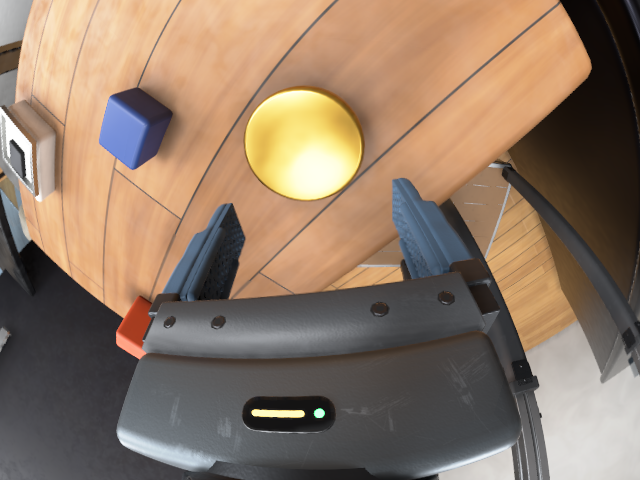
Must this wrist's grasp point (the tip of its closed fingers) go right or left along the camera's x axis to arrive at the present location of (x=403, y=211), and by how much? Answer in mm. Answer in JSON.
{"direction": "right", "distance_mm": 43}

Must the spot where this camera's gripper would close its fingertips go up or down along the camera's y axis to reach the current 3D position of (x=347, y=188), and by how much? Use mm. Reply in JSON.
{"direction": "up", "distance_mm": 31}

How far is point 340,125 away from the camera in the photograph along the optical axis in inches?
6.49

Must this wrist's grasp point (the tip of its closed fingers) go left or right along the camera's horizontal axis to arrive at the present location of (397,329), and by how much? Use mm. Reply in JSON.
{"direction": "right", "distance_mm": 22}

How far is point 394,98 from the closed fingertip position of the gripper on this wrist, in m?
0.122

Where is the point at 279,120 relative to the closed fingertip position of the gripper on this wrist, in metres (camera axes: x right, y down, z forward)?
(-0.025, -0.066, 0.014)

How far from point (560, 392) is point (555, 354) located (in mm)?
446

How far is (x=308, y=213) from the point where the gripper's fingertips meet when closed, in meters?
0.111

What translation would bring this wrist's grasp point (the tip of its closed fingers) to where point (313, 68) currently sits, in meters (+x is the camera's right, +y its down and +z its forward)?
(-0.001, -0.120, 0.022)

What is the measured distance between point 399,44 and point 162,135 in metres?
0.231

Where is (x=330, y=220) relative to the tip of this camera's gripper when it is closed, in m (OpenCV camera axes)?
(0.015, -0.002, 0.113)

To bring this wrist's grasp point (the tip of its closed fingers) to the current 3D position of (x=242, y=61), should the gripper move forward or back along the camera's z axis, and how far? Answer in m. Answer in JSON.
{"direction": "forward", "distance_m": 0.020}

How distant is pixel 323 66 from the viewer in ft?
0.567

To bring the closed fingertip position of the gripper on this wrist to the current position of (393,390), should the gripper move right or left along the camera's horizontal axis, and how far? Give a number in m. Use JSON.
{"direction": "right", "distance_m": 0.018}

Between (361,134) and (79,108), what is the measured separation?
1.131 feet

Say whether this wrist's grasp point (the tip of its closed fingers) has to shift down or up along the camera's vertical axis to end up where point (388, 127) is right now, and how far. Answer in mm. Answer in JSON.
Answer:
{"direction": "up", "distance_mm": 78}

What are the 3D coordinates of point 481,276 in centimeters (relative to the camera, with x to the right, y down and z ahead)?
(5.3, 1.2, 7.2)

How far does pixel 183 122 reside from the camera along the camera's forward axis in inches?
8.22

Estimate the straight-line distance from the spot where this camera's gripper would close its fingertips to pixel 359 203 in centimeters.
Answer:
10.8

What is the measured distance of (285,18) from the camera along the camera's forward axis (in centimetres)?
14.8
